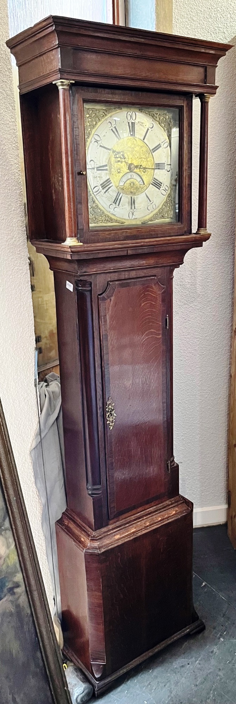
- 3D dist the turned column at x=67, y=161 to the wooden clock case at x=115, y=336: 0.5 metres
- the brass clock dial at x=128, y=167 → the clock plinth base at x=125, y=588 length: 1.2 metres
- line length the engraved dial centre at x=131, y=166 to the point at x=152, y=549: 1.1 metres
